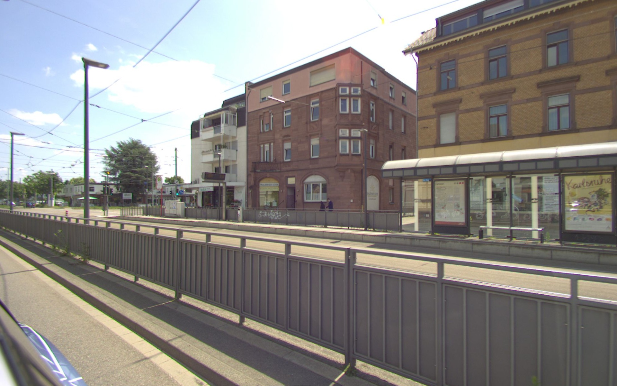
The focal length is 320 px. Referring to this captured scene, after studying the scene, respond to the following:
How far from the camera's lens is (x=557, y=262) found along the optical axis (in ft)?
28.3

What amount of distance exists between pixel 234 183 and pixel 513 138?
27.7m

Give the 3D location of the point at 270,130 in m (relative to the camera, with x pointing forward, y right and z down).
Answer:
(34.27, -3.60, -6.42)

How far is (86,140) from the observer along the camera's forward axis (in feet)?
25.1

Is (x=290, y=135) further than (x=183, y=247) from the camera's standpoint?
Yes

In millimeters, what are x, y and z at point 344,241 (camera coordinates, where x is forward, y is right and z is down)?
(13242, 1706, 1988)

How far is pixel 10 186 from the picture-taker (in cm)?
1548

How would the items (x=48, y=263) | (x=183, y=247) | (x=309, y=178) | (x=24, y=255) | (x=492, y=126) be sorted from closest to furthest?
1. (x=48, y=263)
2. (x=24, y=255)
3. (x=183, y=247)
4. (x=492, y=126)
5. (x=309, y=178)

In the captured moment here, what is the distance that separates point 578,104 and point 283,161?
23085 mm

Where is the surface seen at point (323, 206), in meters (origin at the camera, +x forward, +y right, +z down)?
(25.58, 1.59, 1.18)

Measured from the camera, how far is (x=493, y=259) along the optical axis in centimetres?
935

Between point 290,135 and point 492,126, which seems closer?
point 492,126

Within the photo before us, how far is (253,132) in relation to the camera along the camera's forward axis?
118 feet

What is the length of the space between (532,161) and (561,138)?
38.6 feet

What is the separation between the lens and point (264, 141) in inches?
1367

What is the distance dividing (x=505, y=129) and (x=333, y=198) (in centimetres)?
1370

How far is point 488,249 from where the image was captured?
387 inches

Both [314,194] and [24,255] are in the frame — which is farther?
[314,194]

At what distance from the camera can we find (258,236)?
16.4 meters

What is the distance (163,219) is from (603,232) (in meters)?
28.9

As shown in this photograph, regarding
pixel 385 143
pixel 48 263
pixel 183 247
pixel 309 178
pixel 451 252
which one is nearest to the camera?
pixel 48 263

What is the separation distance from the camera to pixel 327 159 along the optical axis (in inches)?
1138

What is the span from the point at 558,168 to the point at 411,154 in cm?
2898
